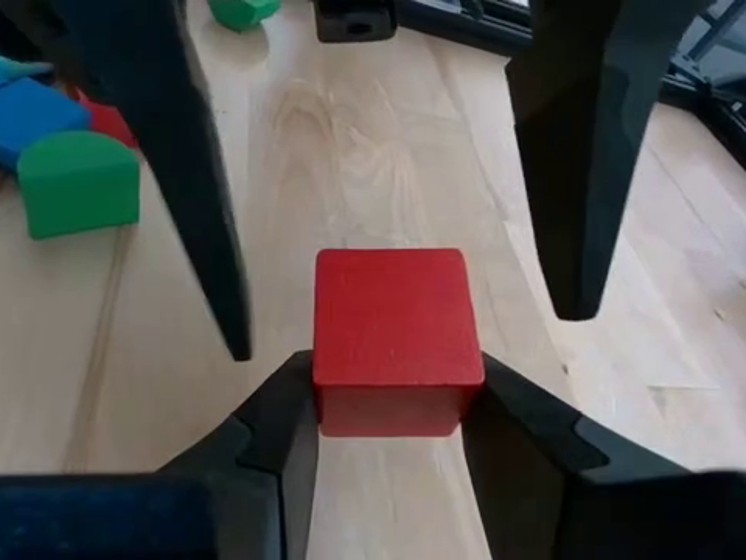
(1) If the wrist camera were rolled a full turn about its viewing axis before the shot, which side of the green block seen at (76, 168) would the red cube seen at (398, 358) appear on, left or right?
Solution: right
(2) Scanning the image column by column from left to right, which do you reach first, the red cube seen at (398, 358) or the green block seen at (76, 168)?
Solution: the green block
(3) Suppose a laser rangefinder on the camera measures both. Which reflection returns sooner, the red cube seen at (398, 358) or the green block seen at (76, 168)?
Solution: the red cube
